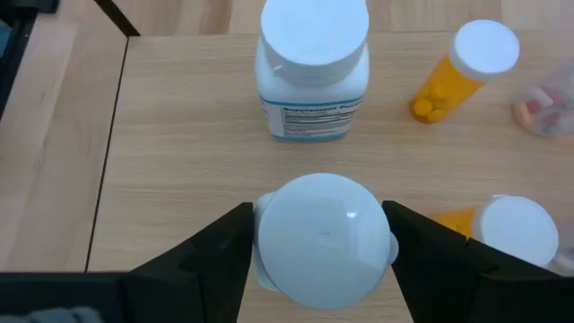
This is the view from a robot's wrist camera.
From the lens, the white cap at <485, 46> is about 12 cm away.
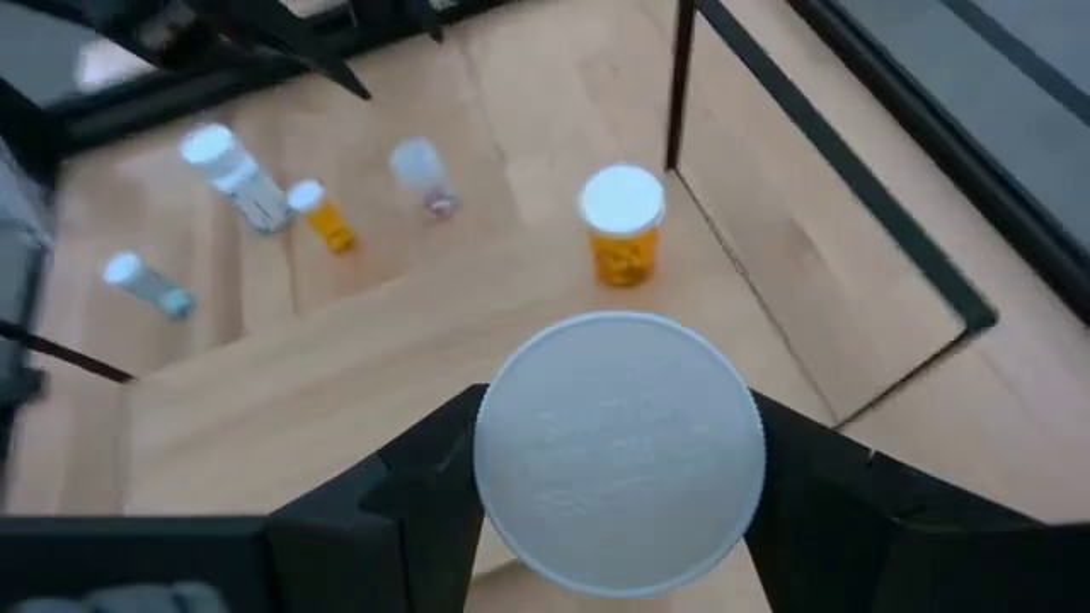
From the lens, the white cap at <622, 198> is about 30 cm away.
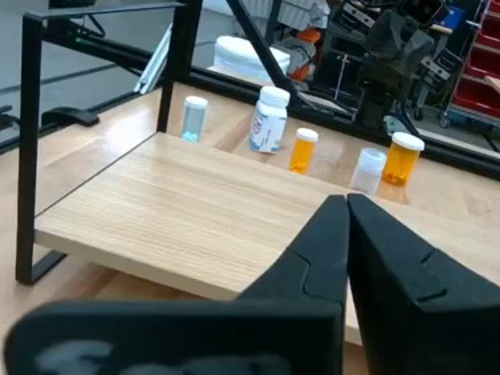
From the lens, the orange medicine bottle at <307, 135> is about 52 cm away.
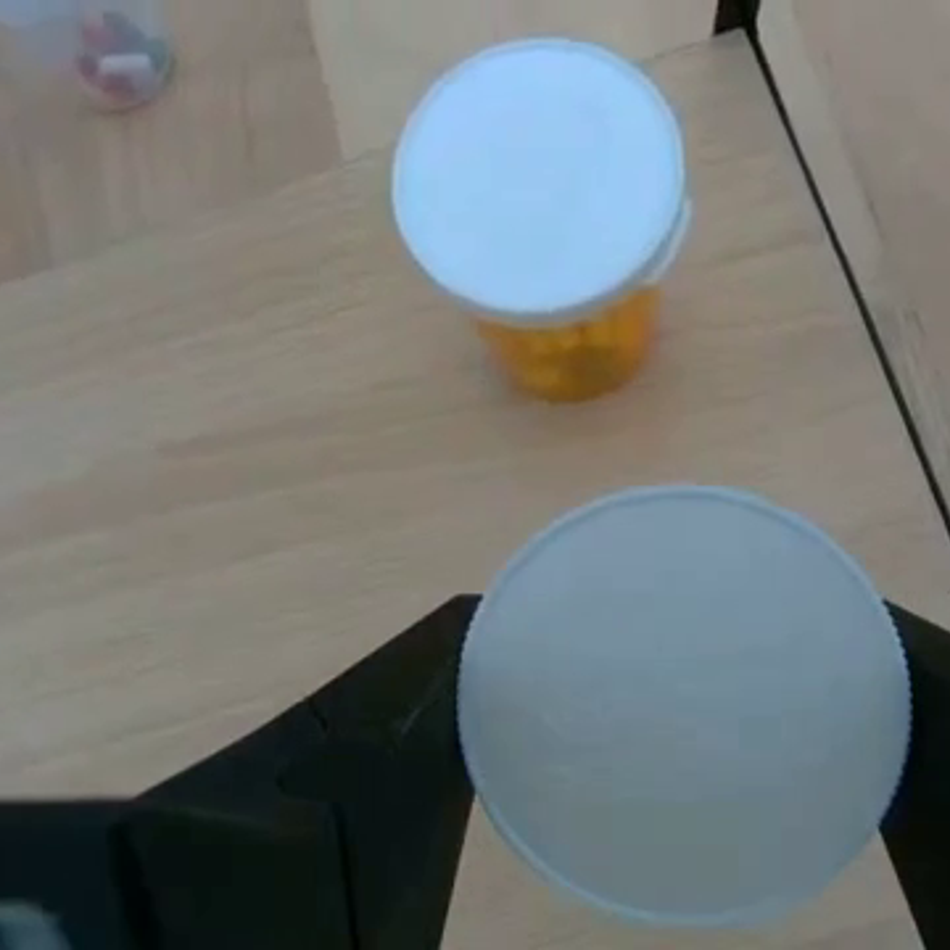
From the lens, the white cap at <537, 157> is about 13 cm away.
